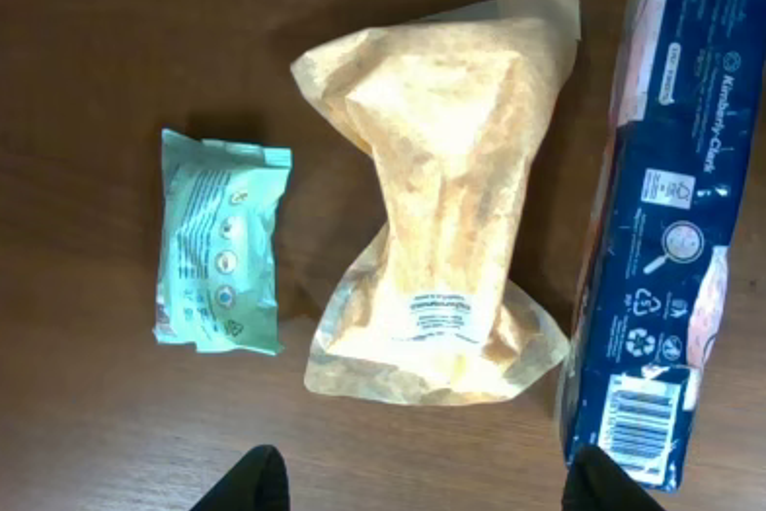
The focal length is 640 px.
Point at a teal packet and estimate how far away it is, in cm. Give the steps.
Position in the image: (227, 176)
Opposite edges: (214, 352), (227, 142)
Size in the image = √((227 - 214)² + (352 - 142)²) = 210 px
Physical size ≈ 11.4 cm
Distance = focal length · physical size / size in the image = 640 · 11.4 / 210 = 34.7 cm
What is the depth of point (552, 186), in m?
0.344
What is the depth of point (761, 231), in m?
0.334
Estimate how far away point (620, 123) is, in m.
0.278
